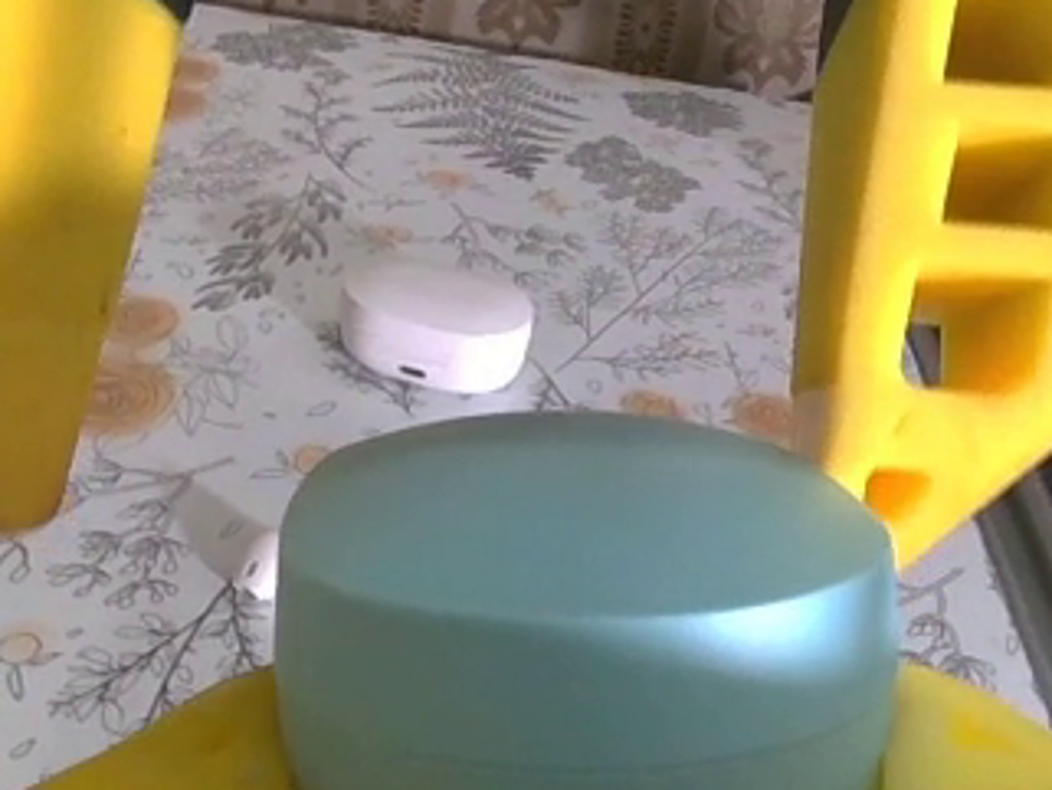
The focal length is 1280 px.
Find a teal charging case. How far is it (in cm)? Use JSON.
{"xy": [581, 617], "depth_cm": 6.4}
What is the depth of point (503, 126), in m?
0.580
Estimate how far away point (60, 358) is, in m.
0.122
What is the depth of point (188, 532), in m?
0.318
